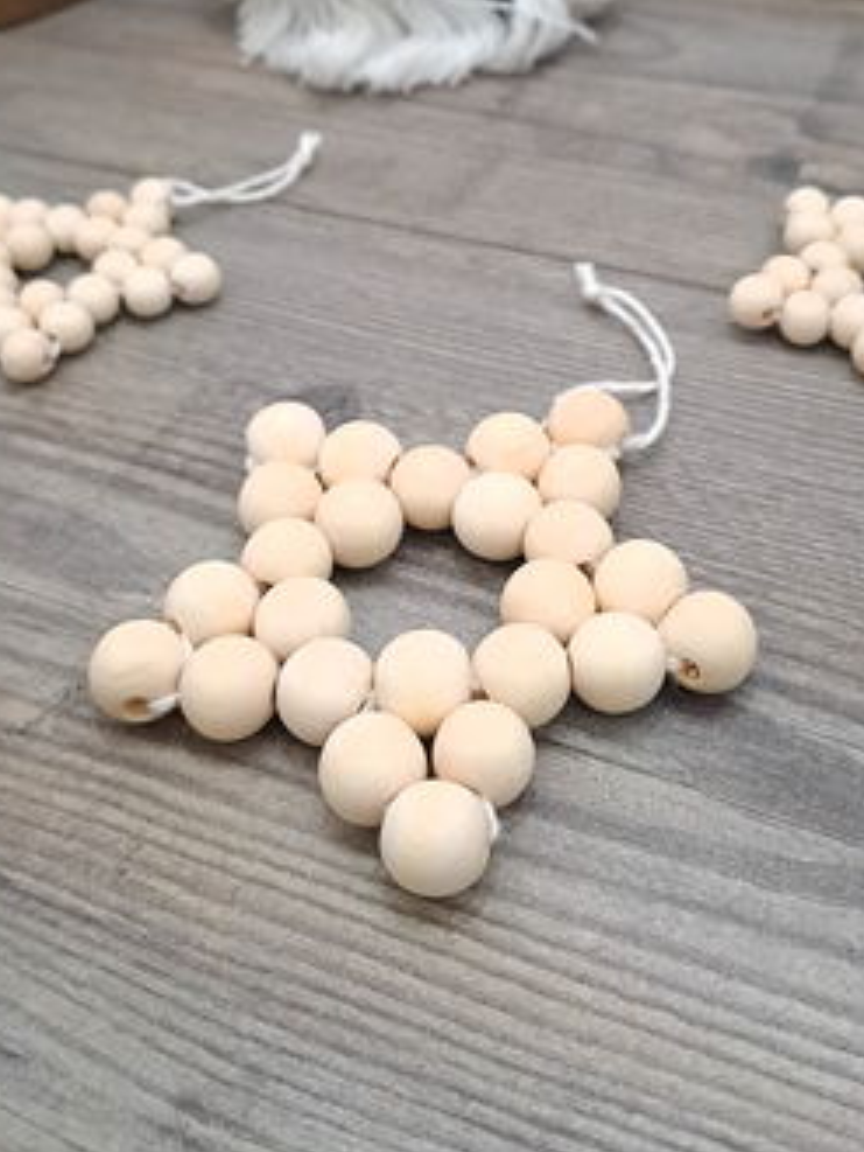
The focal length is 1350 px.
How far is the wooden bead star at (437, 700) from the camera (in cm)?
20.0
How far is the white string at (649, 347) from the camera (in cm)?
25.1
